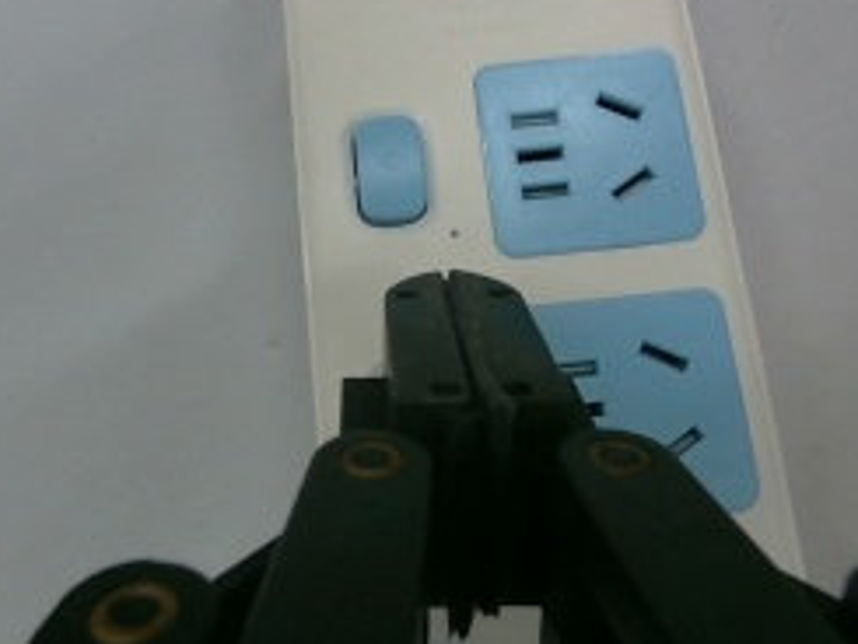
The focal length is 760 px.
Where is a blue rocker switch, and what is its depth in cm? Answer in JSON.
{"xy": [386, 141], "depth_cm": 12.7}
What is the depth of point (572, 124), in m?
0.13
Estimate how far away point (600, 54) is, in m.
0.13
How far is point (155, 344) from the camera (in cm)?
15.2
